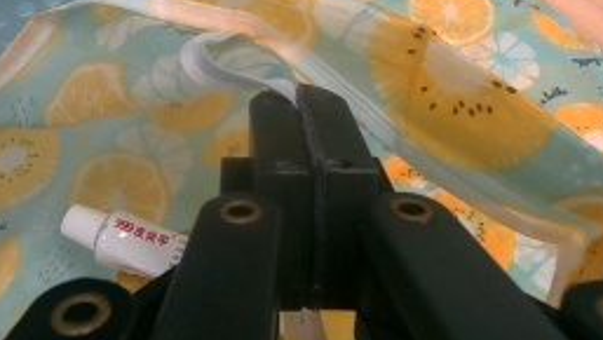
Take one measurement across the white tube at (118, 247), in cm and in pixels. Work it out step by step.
Actual size ~ 2.0 cm
Opposite edges: (112, 267), (130, 213)
Size in the image = sqrt((130 - 112)**2 + (267 - 213)**2) = 57 px
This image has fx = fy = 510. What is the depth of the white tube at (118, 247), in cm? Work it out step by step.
Depth = focal length * actual size / size in the image = 510 * 2.0 / 57 = 17.9 cm
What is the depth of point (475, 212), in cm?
23.5
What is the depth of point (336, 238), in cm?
7.8
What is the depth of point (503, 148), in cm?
13.5
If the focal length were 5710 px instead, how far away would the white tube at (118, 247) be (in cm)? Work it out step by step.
Depth = focal length * actual size / size in the image = 5710 * 2.0 / 57 = 200.4 cm
